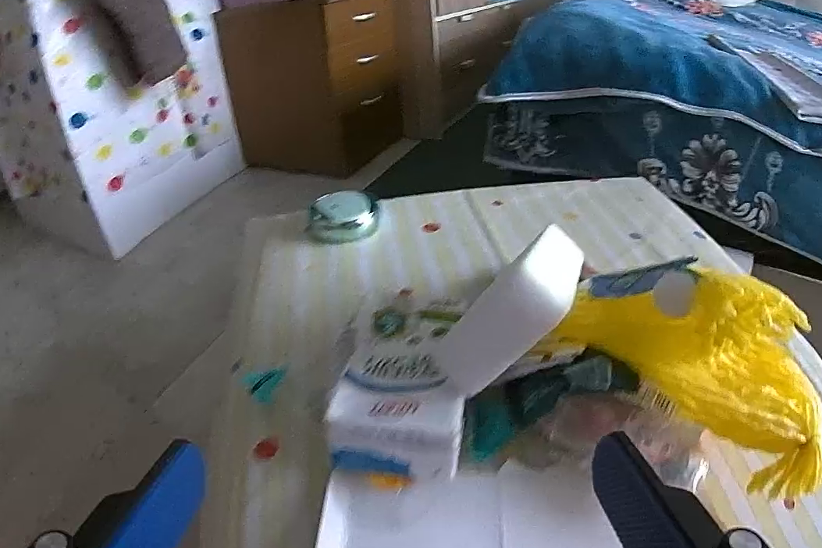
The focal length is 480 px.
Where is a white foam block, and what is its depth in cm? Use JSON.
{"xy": [524, 307], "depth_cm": 19.1}
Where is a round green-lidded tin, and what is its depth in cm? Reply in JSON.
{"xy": [342, 218], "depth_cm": 41.1}
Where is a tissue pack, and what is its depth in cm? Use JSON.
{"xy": [392, 411], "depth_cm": 21.5}
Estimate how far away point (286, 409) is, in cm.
28.5
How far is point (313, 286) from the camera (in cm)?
37.6
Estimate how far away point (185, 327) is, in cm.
99.5
